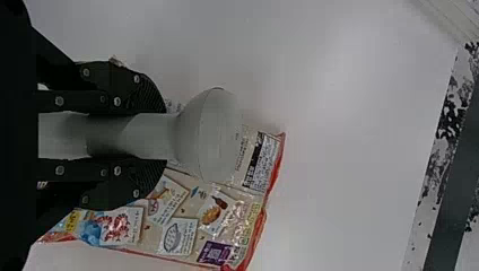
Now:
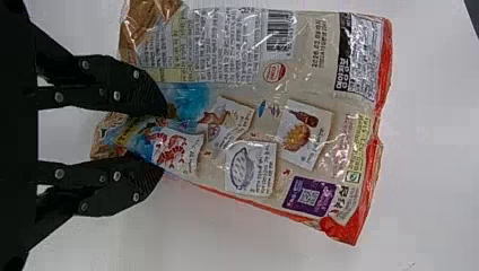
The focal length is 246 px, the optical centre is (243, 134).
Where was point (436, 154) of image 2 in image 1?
[337, 228]
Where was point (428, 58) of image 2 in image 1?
[378, 140]
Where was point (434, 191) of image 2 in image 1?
[319, 256]
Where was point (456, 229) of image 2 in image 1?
out of view
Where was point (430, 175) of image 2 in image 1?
[323, 244]
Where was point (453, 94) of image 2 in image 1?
[380, 178]
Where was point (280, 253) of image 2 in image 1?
out of view
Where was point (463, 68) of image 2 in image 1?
[403, 154]
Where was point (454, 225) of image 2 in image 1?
out of view
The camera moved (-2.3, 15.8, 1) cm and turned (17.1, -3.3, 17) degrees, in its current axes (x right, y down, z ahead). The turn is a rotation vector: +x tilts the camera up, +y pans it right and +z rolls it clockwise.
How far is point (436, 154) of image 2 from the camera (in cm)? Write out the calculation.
In image 1: (337, 228)
Lens distortion: small
Corrected for the turn = (337, 228) rotated by (-17.1, 3.3, -17) degrees = (411, 286)
Disparity in y = 286 - 154 = 132 px
Pixels from centre = 286 - 134 = 152 px
Depth = (focal length * move down - pixels from centre * move ahead) / disparity = (246 * 15.8 - 152 * 1) / 132 = (3886.8 - 152) / 132 = 3734.8 / 132 = 28.3 cm
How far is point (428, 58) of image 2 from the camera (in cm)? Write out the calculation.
In image 1: (378, 140)
Lens distortion: small
Corrected for the turn = (378, 140) rotated by (-17.1, 3.3, -17) degrees = (408, 171)
Disparity in y = 171 - 58 = 113 px
Pixels from centre = 171 - 134 = 37 px
Depth = (focal length * move down - pixels from centre * move ahead) / disparity = (246 * 15.8 - 37 * 1) / 113 = (3886.8 - 37) / 113 = 3849.8 / 113 = 34.1 cm
